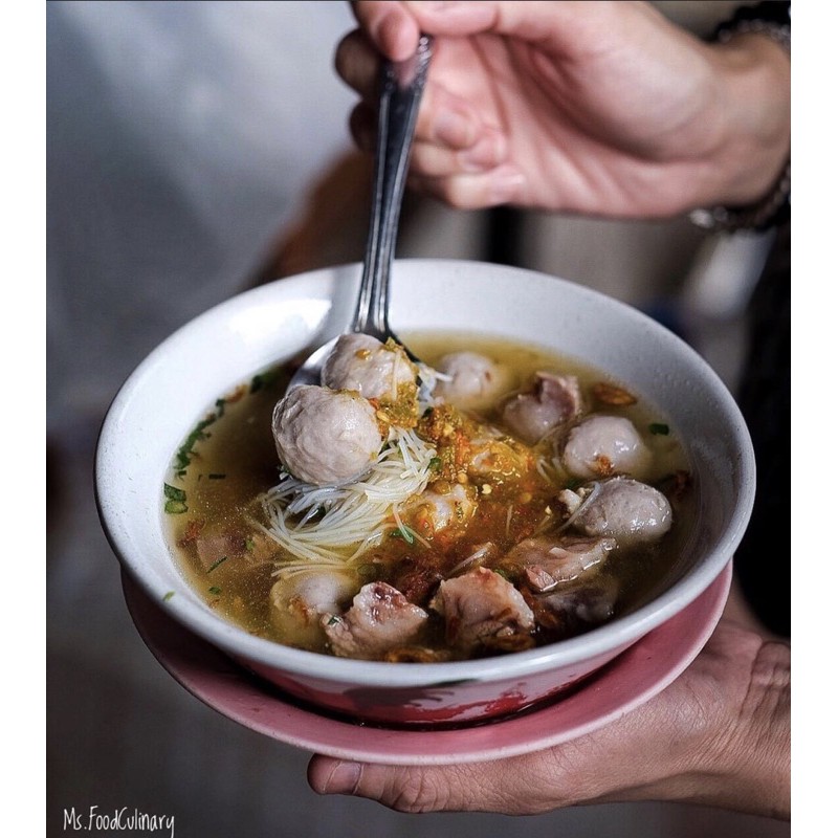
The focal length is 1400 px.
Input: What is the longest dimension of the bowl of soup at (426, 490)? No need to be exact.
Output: 7 inches.
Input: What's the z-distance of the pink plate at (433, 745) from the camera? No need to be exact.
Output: 14 inches.
